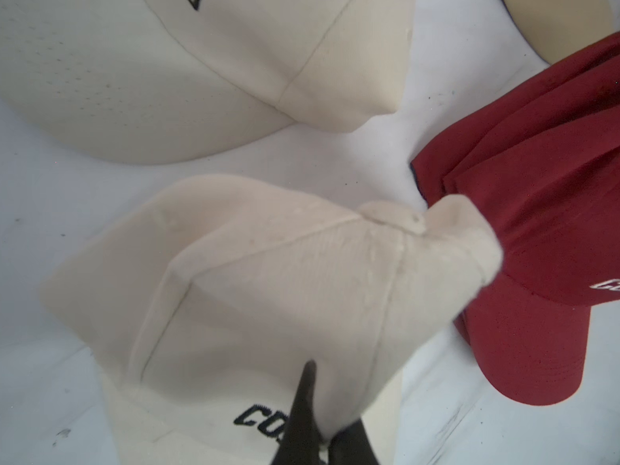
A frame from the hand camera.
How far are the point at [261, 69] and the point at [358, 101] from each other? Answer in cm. roughly 4.9 cm
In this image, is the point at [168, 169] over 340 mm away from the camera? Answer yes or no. No
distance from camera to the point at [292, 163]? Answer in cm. That's 17.2 cm.
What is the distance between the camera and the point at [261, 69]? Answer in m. It's about 0.126 m away.
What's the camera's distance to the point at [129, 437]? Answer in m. 0.145 m or so.
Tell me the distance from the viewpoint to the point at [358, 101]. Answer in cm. 11.6 cm.
